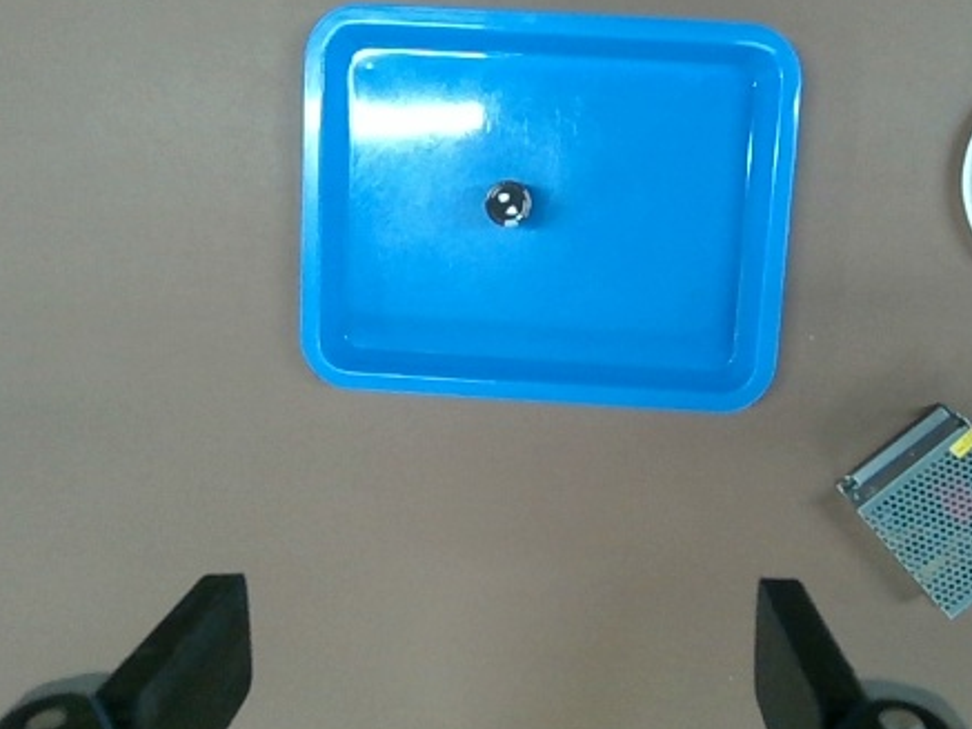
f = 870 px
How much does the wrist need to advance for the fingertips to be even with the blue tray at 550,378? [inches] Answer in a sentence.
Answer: Along the gripper's pointing direction, the blue tray at 550,378 lies ahead of the fingertips by 17.5 in.
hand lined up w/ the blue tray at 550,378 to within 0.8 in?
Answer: No
